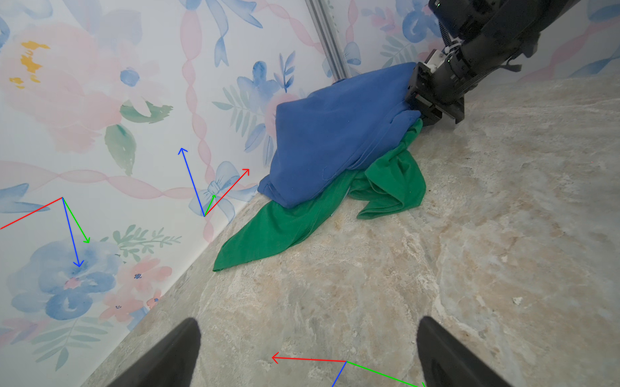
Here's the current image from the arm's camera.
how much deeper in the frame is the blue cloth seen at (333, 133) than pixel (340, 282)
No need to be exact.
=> Approximately 8 cm.
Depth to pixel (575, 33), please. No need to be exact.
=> Approximately 38 cm.
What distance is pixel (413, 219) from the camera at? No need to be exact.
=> Approximately 33 cm.
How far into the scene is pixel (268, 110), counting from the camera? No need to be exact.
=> Approximately 61 cm.
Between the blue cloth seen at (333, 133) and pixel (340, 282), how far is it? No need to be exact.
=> Approximately 23 cm.
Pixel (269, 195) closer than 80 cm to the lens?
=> Yep.
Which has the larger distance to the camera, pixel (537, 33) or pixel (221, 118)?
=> Pixel (221, 118).
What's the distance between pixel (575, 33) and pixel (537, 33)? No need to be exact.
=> Approximately 26 cm.
